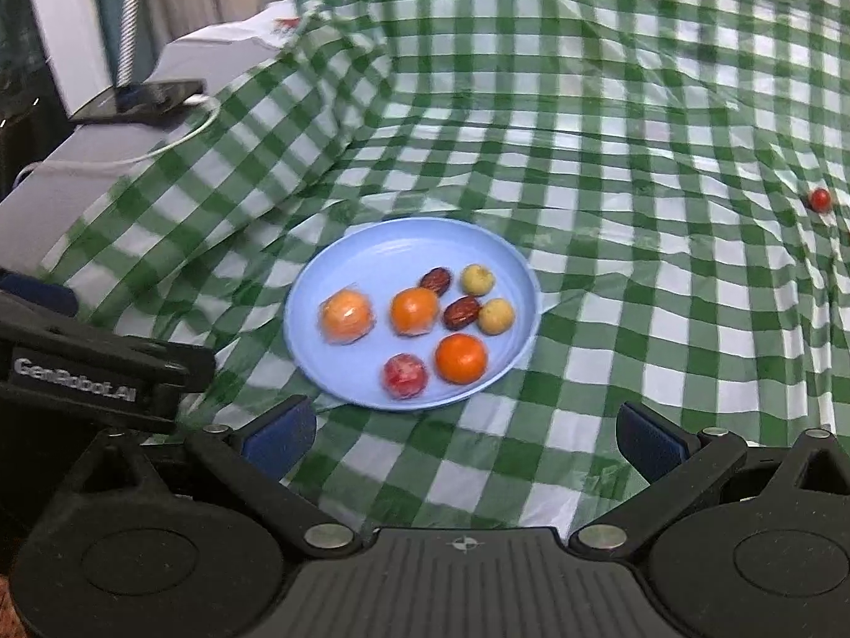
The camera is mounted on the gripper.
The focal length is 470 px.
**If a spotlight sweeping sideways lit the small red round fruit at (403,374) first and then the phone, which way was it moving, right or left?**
left

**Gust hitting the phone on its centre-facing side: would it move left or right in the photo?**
left

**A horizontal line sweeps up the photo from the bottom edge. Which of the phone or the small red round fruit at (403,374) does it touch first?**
the small red round fruit

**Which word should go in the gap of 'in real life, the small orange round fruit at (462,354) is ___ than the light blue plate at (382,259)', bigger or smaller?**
smaller

